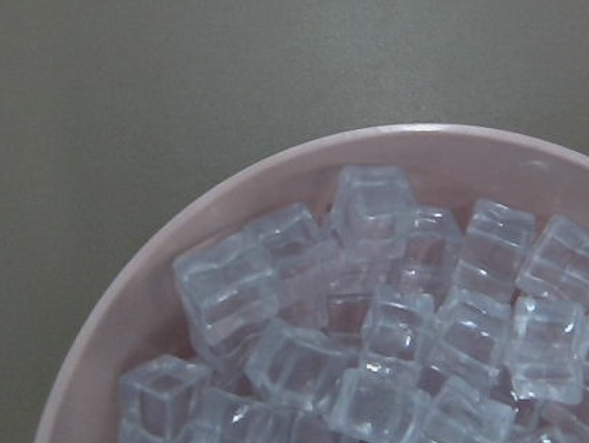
what is distance of the spot at column 295, row 401 to the camera
Report lengths in inches. 7.9 inches
Please estimate how far the spot at column 359, row 62 lies from the spot at column 16, row 76. Report lengths in inches. 6.7 inches
Is the camera closer to the spot at column 518, row 370 than to the spot at column 16, row 76? yes
Estimate, in the real 3D scene, the distance from the spot at column 518, row 370 to the spot at column 298, row 184. Report lengths in inches. 3.4 inches
